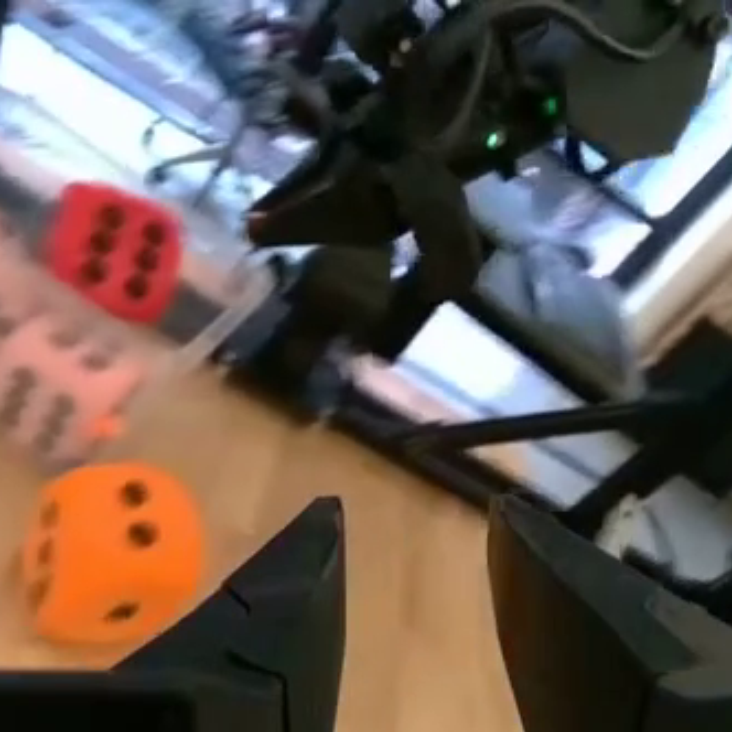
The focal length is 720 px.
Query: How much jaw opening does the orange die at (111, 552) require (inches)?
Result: 4.2 inches
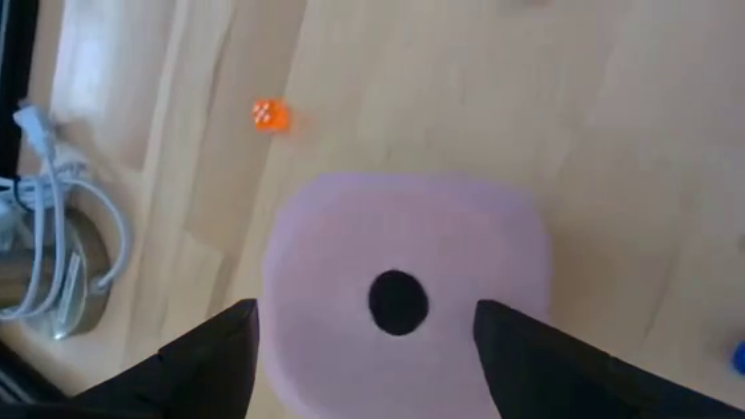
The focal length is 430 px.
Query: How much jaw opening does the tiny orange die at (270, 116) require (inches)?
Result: 0.7 inches
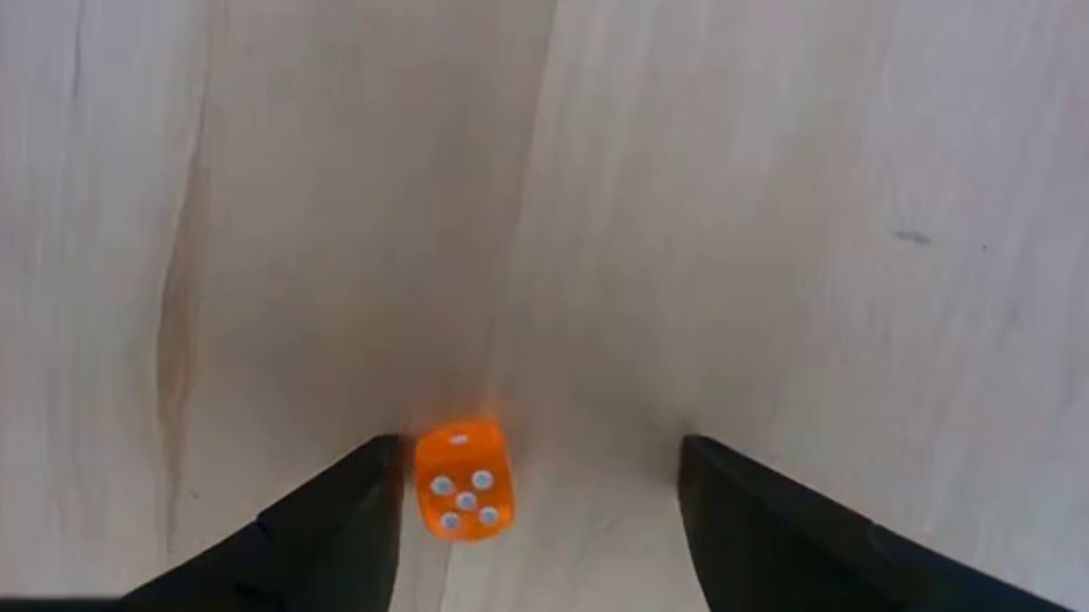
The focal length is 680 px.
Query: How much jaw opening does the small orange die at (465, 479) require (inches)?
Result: 0.6 inches
